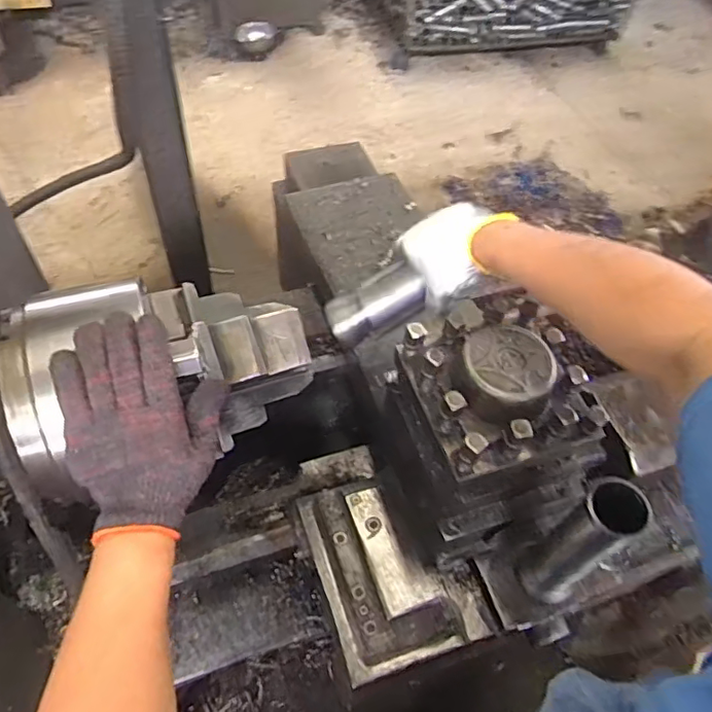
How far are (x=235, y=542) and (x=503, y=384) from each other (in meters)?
0.35

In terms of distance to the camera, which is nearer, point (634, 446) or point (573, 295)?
point (573, 295)

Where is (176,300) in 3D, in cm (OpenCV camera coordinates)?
(-19.3, -5.9, 63.7)

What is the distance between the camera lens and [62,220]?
6.727ft

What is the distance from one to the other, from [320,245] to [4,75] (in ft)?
7.47

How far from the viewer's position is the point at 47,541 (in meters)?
0.53

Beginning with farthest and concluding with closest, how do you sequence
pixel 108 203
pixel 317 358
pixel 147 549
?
pixel 108 203
pixel 317 358
pixel 147 549

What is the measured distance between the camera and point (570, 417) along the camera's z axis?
1.664 ft

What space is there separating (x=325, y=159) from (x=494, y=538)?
0.63 m

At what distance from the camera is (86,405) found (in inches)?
18.52

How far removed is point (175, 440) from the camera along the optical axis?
48.1 cm

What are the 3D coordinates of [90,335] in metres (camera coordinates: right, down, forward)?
(-0.218, -0.016, 0.487)

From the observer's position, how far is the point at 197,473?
0.50 m

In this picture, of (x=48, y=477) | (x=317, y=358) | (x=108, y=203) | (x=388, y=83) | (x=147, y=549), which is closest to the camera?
(x=147, y=549)

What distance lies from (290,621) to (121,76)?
0.77 m

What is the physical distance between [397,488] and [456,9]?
2.38 meters

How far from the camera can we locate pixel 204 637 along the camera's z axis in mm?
665

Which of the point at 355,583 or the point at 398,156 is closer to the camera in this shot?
the point at 355,583

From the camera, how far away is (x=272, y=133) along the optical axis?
7.939 feet

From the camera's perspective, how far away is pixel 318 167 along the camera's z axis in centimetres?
93.8

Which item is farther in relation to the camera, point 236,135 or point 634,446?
point 236,135

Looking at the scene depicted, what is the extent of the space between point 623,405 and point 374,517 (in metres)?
0.29

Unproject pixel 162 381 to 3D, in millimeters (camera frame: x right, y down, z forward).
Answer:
(-158, 21, 483)
